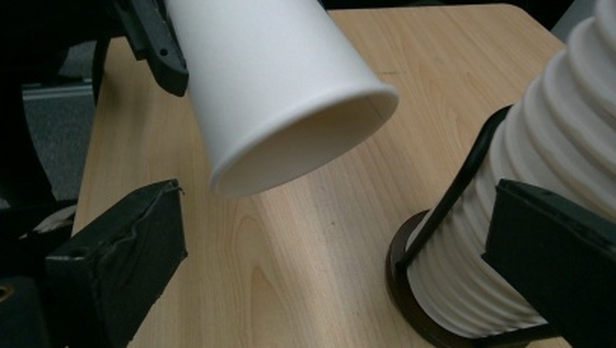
If you measured straight from the cup near (273,87) to point (50,162) with a ruler, what would you get?
[A] 433.6 centimetres [B] 226.4 centimetres [C] 61.7 centimetres [D] 118.2 centimetres
D
i need the depth for the cup near (273,87)
[A] 10.7 centimetres [B] 17.5 centimetres
A
checking depth order, point (426,285) or point (451,195) nearer the camera?
[A] point (426,285) [B] point (451,195)
B
is the camera less than 80 centimetres away from point (50,162)
[A] No [B] Yes
A
What's the camera's distance to point (188,31)?
[A] 13.0 centimetres [B] 19.8 centimetres
A
Determine whether point (3,254) or point (344,85) is closer to the camera.
[A] point (344,85) [B] point (3,254)
A
